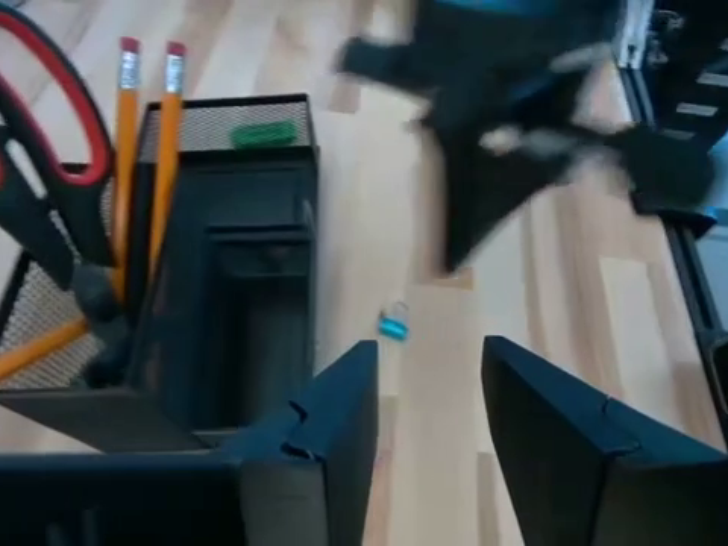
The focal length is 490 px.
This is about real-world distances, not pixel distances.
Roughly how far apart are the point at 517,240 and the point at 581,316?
6.6 cm

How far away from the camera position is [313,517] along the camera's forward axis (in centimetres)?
5.3

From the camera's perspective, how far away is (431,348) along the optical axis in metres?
0.288

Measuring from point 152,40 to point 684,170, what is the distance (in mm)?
429

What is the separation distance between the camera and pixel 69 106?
1.257 ft

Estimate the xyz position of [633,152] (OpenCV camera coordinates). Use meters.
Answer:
(0.100, -0.045, 0.176)

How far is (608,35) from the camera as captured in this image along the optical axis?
0.668 feet

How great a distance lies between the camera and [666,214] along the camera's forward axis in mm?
347

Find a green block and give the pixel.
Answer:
[266,138]

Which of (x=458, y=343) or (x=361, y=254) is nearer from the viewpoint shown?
(x=458, y=343)

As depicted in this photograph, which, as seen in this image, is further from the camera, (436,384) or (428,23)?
(436,384)

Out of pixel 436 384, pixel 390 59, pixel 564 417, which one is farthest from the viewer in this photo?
pixel 436 384

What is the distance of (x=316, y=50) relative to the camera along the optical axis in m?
0.434

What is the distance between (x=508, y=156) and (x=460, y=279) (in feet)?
0.377

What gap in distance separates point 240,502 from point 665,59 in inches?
26.53

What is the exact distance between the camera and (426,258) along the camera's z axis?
1.056ft

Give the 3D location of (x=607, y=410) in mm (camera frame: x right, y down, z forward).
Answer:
(35, 19, 67)

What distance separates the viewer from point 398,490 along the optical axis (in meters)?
0.246
